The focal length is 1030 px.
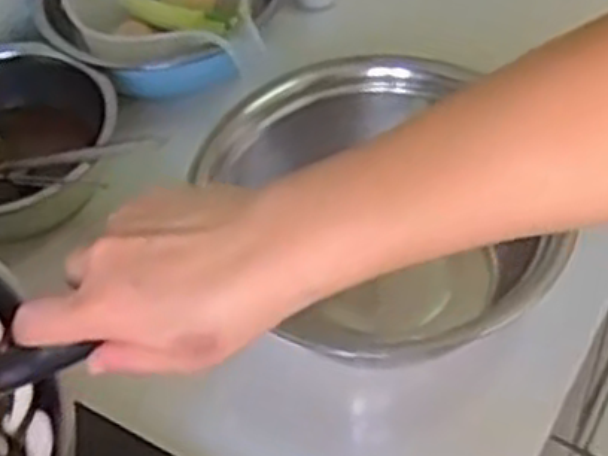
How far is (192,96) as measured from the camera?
88.4 centimetres

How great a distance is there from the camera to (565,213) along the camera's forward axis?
0.422 meters

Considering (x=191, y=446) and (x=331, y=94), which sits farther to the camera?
(x=331, y=94)

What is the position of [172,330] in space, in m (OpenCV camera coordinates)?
(-0.055, 0.043, 0.432)

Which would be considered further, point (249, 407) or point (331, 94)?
point (331, 94)

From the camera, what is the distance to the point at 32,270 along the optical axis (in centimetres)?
81.2

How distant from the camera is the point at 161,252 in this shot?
0.433 metres

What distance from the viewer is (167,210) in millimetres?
450

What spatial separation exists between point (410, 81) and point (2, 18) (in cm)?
38.5

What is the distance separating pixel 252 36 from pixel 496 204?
46.1 centimetres

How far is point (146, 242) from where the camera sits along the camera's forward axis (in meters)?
0.440

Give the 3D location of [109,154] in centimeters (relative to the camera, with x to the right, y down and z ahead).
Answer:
(-14.7, -5.6, 77.6)

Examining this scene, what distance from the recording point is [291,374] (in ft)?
2.435

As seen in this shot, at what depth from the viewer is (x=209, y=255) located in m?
0.423

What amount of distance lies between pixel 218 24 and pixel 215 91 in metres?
0.062

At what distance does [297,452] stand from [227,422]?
49 millimetres

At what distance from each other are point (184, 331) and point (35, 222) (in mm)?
417

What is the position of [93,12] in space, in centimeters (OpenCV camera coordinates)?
(-19.8, -20.2, 95.7)

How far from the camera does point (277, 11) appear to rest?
37.97 inches
